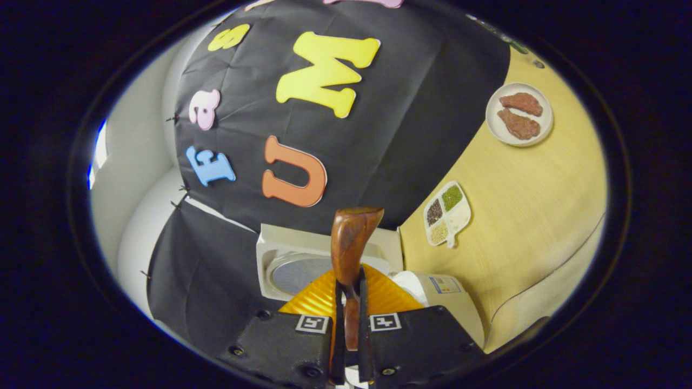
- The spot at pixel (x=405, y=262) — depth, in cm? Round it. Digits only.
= 49
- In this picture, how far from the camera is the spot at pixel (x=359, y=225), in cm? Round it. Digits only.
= 10
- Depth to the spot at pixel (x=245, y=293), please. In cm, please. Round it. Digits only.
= 75
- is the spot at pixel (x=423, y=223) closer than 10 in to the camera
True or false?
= False
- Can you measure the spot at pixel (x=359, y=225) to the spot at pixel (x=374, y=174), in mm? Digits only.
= 514
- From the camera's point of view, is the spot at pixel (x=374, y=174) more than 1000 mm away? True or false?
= False
